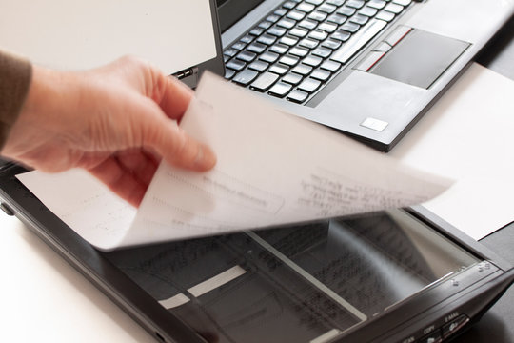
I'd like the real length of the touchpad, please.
106mm
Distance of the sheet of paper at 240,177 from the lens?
716mm
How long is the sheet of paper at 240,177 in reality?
289mm
